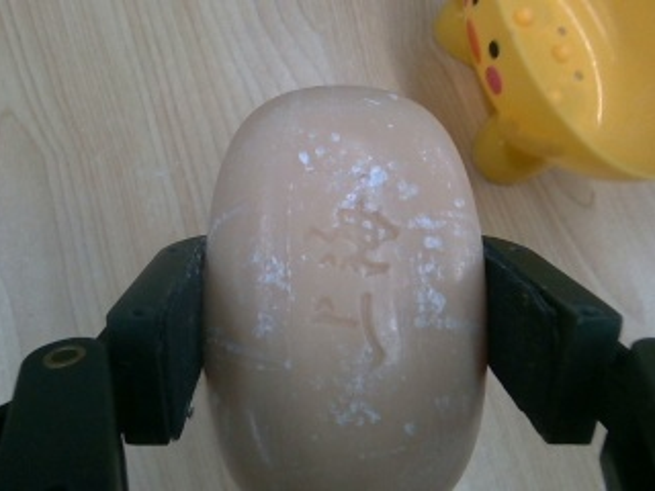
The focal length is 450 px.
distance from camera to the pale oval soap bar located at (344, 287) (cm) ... 7.4
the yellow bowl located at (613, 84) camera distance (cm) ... 16.9
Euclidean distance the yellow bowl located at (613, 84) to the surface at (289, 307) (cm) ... 16.3
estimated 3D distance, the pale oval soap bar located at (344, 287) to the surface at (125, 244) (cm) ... 11.9
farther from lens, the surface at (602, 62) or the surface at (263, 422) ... surface at (602, 62)
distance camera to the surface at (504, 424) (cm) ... 17.0
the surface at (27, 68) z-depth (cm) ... 17.2
